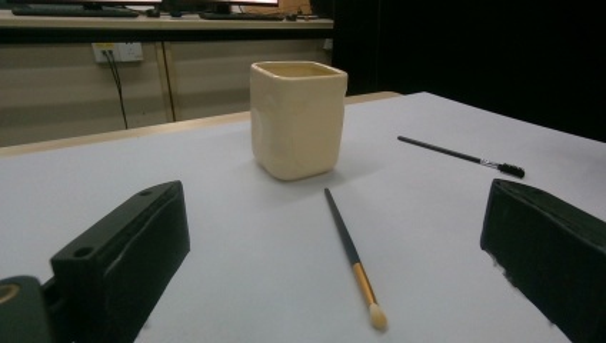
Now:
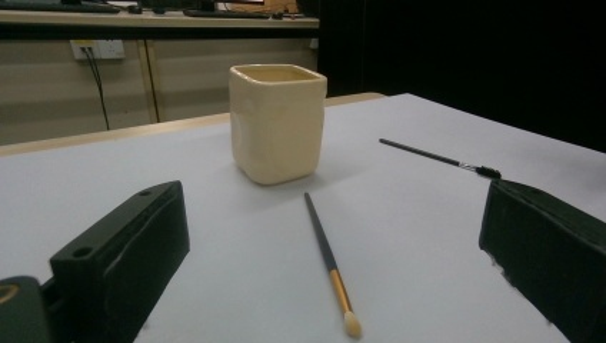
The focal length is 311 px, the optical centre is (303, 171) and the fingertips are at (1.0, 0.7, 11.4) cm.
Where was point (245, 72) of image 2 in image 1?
[266, 68]
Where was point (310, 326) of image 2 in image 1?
[335, 318]
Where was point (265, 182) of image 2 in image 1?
[285, 178]
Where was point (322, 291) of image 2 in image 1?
[345, 285]
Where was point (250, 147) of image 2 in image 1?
[271, 144]
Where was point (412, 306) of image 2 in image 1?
[437, 300]
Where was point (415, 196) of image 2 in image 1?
[436, 192]
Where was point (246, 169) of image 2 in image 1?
[266, 165]
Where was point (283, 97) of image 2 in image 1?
[304, 93]
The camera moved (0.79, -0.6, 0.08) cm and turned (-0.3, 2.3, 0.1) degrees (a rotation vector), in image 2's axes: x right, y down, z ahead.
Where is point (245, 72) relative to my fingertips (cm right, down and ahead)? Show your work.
In image 1: (266, 68)
Lens distortion: small
Without the rotation = (266, 68) rotated by (0.3, -2.3, -0.1) degrees = (253, 66)
Parallax in x = 253 - 245 = 8 px, too small to triangulate
Estimated depth ~ 33.1 cm
Right of the camera = (x - centre x) * depth / focal length = (245 - 303) * 33.1 / 311 = -6.2 cm
Down from the camera = (y - centre y) * depth / focal length = (72 - 171) * 33.1 / 311 = -10.5 cm
From the fingertips = (right, down, depth) - fingertips = (-6.2, -10.5, 33.1) - (1.0, 0.7, 11.4) = (-7.2, -11.2, 21.7) cm
Would closing now pinch that exact spot? no
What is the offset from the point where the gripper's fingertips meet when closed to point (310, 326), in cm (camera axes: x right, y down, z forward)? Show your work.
In image 1: (335, 318)
Lens distortion: small
Without the rotation = (335, 318) rotated by (0.3, -2.3, -0.1) degrees = (323, 315)
Parallax in x = 323 - 310 = 13 px
Pixels from centre = 323 - 303 = 20 px
Depth = (focal length * move right - pixels from centre * move ahead) / parallax = (311 * 0.79 - 20 * 0.08) / 13 = (245.69 - 1.6) / 13 = 244.09 / 13 = 18.8 cm
Right of the camera = (x - centre x) * depth / focal length = (310 - 303) * 18.8 / 311 = 0.4 cm
Down from the camera = (y - centre y) * depth / focal length = (326 - 171) * 18.8 / 311 = 9.4 cm
From the fingertips = (right, down, depth) - fingertips = (0.4, 9.4, 18.8) - (1.0, 0.7, 11.4) = (-0.6, 8.7, 7.4) cm
Would closing now pinch that exact spot? no
